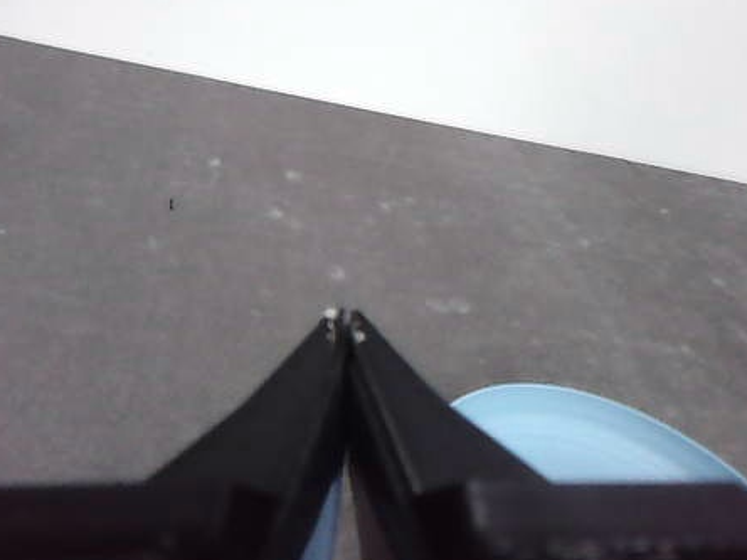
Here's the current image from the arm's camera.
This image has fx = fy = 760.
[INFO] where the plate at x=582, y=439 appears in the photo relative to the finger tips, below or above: Below
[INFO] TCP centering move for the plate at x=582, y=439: Right 13.0cm and down 20.6cm
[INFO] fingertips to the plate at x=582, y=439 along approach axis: 22.7cm
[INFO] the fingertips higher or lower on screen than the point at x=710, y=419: Higher
